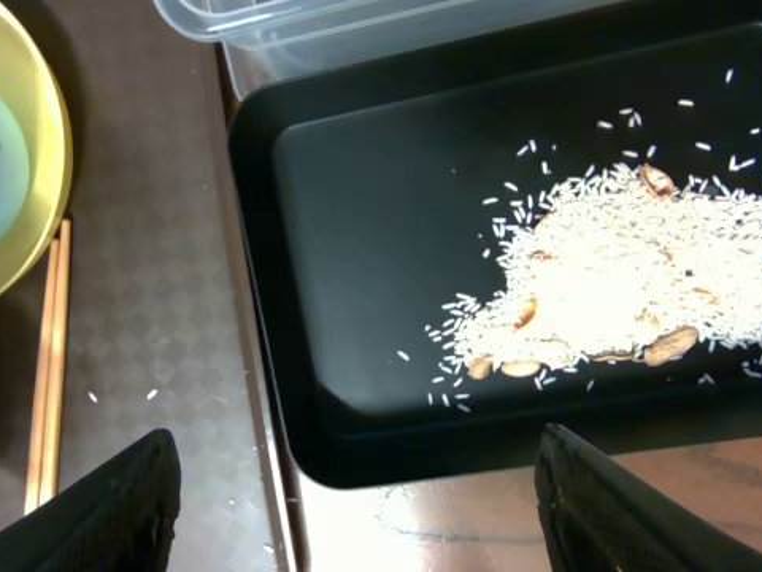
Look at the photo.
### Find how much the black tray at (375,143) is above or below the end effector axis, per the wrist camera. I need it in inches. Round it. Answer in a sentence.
Seen from the wrist camera, the black tray at (375,143) sits off the gripper axis vertically, at 1 in up.

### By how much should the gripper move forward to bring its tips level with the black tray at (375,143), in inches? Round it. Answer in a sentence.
The remaining forward travel before the fingers are even with the black tray at (375,143) is 8 in.

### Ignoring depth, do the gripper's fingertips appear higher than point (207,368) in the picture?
No.

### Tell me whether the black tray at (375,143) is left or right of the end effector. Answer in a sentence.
Relative to the end effector, the black tray at (375,143) falls on the right.

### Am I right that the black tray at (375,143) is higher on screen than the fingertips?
Yes.

